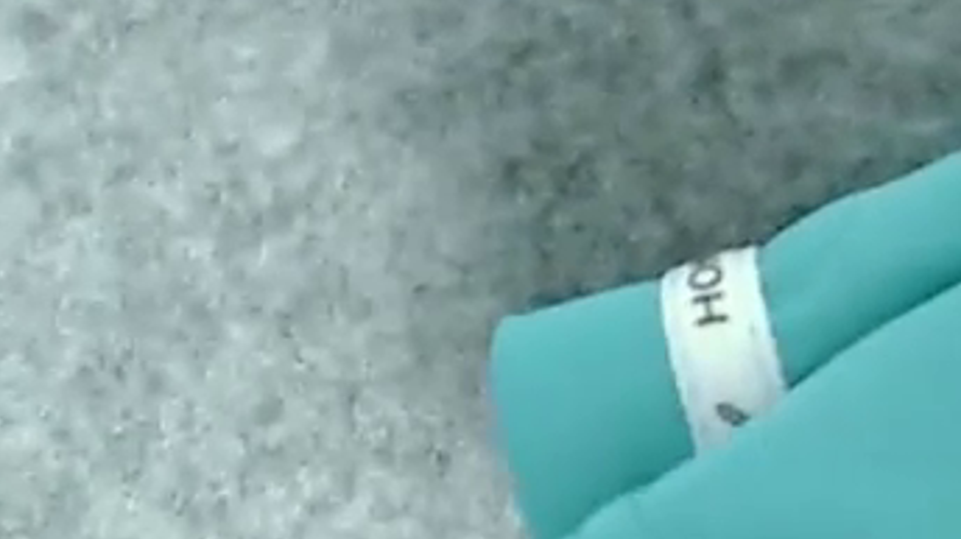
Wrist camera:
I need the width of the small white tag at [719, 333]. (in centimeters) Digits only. 1.0
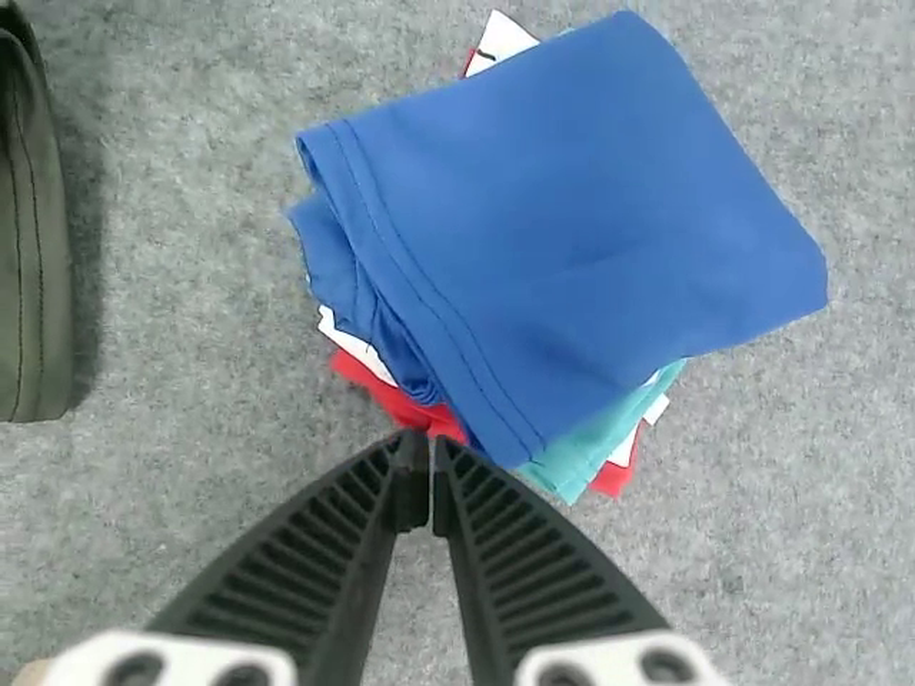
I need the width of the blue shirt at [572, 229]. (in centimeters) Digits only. 16.8
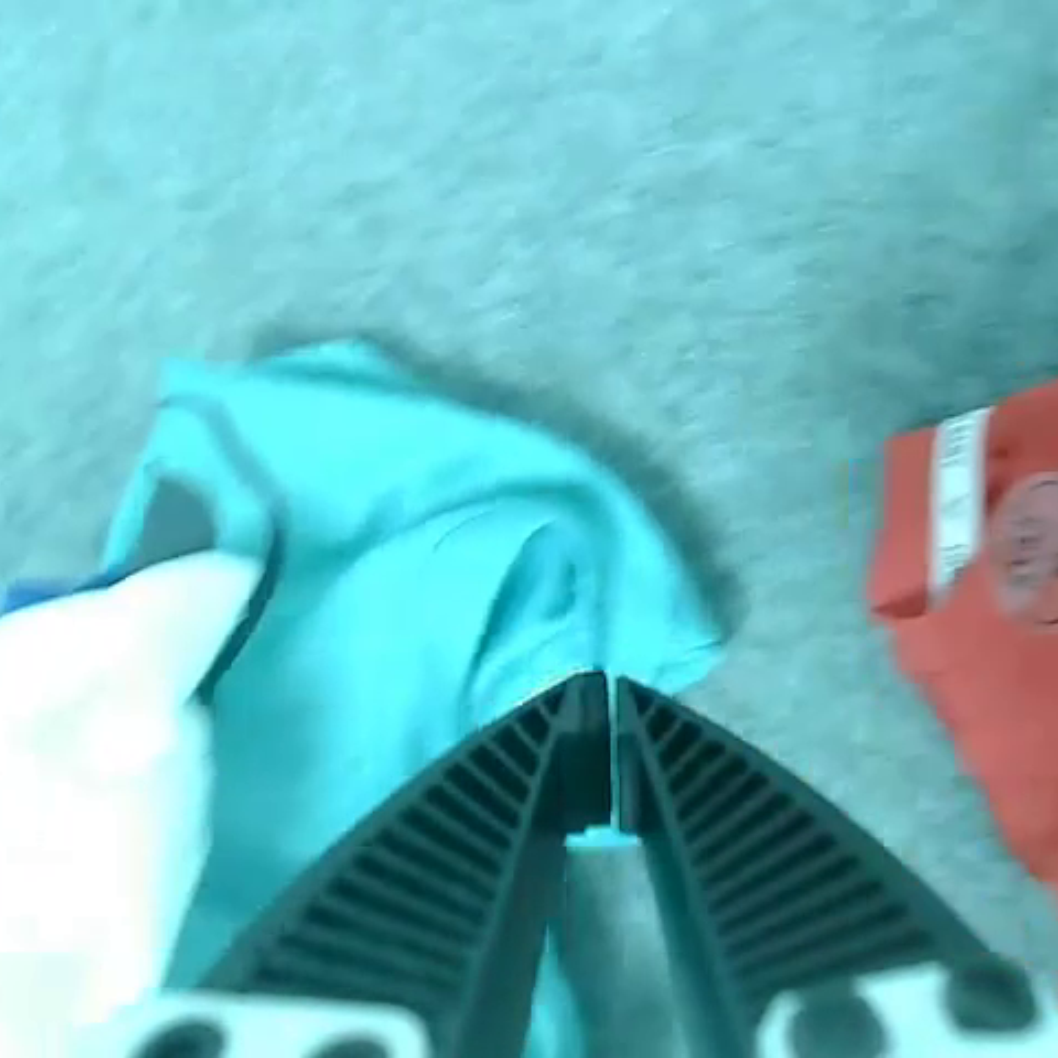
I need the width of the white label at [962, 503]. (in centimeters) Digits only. 1.3
